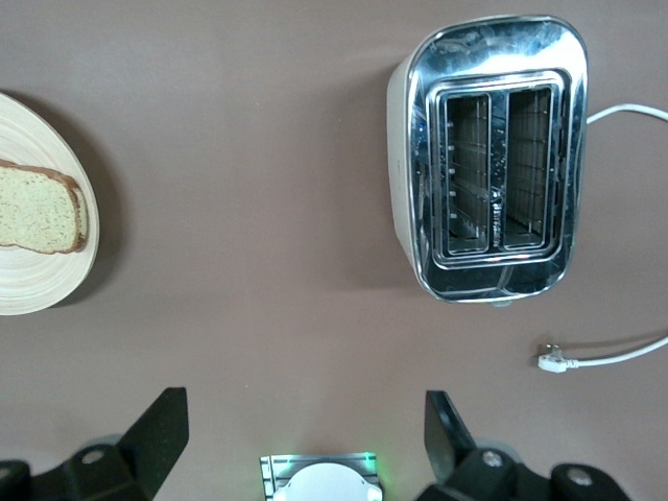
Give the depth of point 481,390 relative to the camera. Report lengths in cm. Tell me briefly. Looks like 63.6 centimetres.
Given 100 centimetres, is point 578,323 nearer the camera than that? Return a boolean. true
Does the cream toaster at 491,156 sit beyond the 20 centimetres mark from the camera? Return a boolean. true
